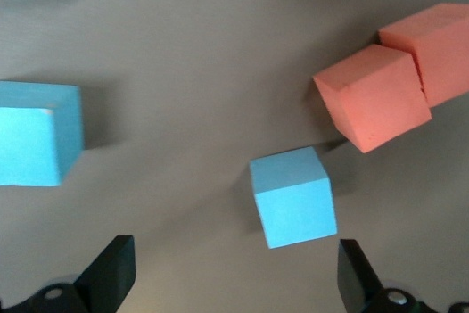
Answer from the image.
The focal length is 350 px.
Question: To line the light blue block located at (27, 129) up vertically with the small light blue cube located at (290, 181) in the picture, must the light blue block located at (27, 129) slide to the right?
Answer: yes

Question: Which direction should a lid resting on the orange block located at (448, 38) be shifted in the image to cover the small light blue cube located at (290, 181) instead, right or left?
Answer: left

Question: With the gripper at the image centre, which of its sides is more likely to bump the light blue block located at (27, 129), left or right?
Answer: left

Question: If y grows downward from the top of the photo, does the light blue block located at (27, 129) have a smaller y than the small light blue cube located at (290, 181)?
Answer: yes

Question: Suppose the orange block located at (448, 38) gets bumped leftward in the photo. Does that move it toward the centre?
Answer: yes

